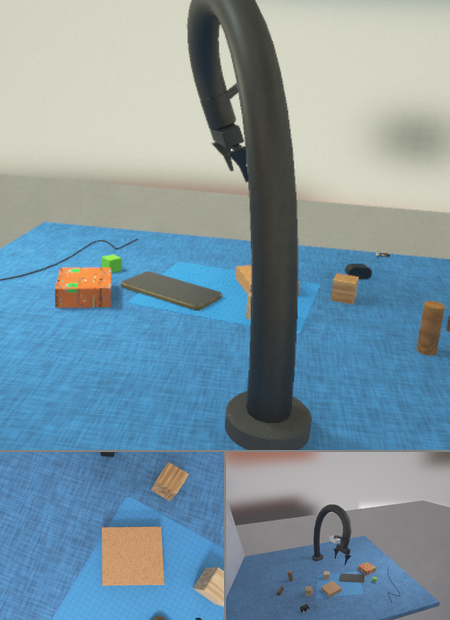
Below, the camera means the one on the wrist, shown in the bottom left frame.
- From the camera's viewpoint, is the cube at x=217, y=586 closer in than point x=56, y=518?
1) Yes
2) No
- 1)
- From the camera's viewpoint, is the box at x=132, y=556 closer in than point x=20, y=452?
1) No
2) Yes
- 2)
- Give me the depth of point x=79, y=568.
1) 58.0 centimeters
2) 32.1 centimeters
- 2)
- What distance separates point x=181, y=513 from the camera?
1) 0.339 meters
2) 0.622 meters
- 1)
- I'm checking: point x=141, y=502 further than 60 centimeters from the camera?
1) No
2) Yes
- 1)
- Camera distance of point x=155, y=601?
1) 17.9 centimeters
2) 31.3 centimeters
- 2)
